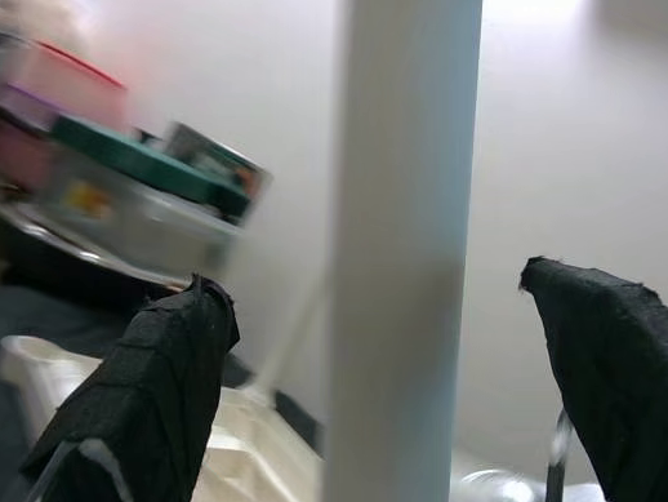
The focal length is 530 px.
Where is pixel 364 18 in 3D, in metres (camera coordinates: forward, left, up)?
(0.095, -0.005, 0.043)

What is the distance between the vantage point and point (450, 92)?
0.097 meters

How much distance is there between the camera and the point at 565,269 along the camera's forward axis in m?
0.095

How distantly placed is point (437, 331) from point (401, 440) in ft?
0.074

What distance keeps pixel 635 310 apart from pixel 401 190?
0.143 ft

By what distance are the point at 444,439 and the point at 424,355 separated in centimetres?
1.9

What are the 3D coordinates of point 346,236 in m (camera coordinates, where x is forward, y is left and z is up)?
(0.099, -0.002, 0.003)

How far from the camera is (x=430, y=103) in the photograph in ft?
0.315

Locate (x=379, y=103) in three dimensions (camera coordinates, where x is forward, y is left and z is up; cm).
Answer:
(9.5, -0.8, 2.7)

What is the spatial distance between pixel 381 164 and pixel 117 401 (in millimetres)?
59

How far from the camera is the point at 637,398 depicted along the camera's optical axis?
0.069m

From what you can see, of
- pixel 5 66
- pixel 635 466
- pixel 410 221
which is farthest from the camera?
pixel 5 66

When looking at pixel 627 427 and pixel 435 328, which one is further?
pixel 435 328

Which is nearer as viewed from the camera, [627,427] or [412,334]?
[627,427]

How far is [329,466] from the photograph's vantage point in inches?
4.22

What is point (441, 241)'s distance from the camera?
99 millimetres

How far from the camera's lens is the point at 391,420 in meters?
0.102

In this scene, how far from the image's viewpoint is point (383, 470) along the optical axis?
102mm

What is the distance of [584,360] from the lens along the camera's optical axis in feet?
0.271

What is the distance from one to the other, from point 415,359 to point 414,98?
0.161 feet

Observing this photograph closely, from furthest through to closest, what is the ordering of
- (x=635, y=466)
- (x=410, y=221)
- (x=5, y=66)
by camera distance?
(x=5, y=66) > (x=410, y=221) > (x=635, y=466)

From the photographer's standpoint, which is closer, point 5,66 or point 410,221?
point 410,221

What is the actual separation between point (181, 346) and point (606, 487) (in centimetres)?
6.7
